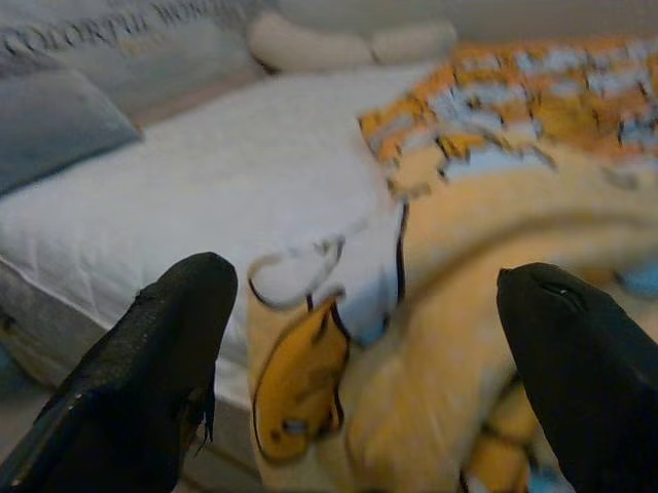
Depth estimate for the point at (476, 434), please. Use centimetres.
29.0
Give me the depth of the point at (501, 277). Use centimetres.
10.7
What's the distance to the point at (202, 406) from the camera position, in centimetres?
8.4
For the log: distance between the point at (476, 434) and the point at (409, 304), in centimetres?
10.9
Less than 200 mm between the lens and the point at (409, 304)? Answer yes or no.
no
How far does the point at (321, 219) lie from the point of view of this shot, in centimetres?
57.4
